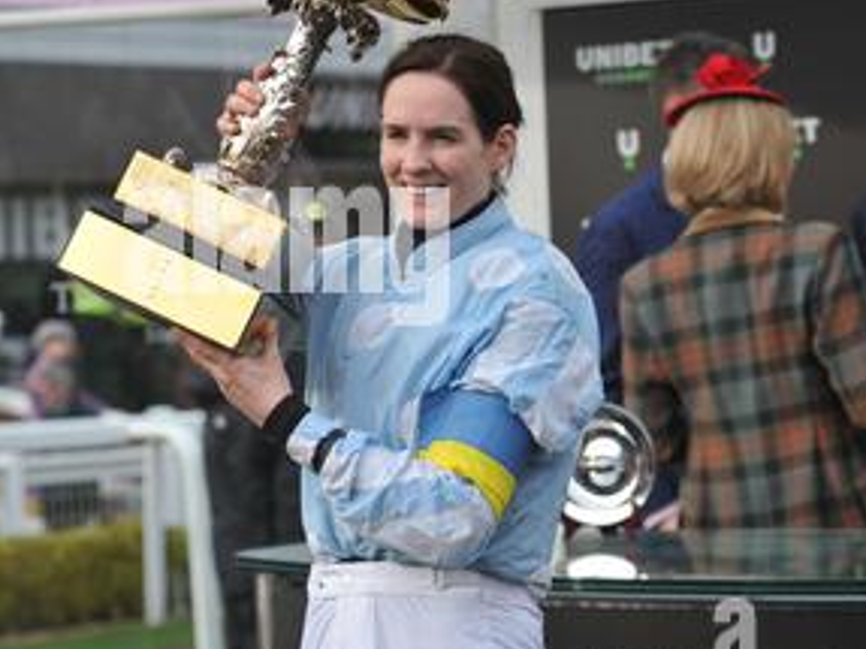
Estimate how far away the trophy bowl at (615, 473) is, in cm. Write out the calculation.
Edge pixels: (624, 408), (587, 527)
Real span ≈ 21.6 cm
Span in pixels = √((624 − 587)² + (527 − 408)²) = 125 px
Focal length ≈ 2500 px
Depth = focal length × real span / span in pixels = 2500 × 21.6 / 125 = 432.0 cm
